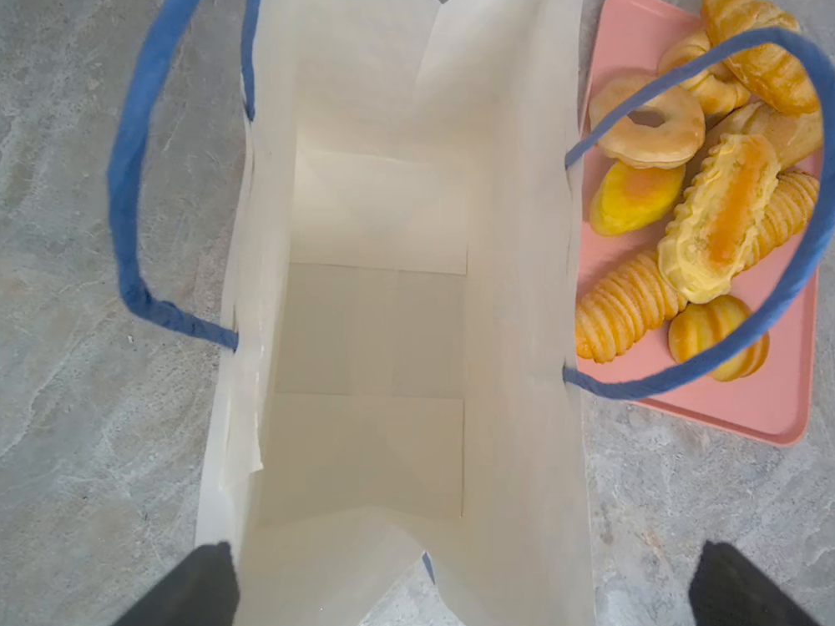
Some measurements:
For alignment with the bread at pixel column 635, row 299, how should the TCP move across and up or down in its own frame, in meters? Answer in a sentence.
Aligning the claw with the bread at pixel column 635, row 299 in gripper coordinates takes 0.134 m right and 0.167 m down.
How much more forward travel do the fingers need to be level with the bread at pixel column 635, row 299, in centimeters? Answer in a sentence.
The approach depth from the fingertips to the bread at pixel column 635, row 299 is about 33.0 cm.
